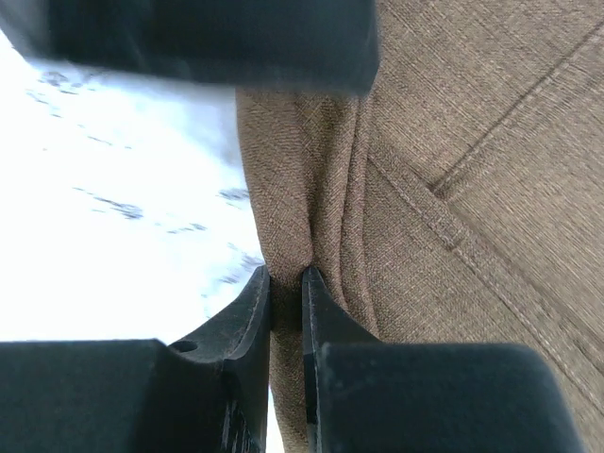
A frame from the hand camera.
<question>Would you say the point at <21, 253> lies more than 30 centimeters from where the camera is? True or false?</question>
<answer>false</answer>
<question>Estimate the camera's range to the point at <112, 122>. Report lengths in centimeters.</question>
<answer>about 15.2 centimeters</answer>
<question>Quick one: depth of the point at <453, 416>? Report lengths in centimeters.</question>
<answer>about 3.0 centimeters</answer>
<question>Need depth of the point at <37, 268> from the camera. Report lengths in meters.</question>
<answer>about 0.168 meters</answer>
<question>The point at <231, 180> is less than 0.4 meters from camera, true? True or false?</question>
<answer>true</answer>
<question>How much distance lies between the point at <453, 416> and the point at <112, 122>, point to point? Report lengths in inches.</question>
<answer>about 6.4 inches</answer>
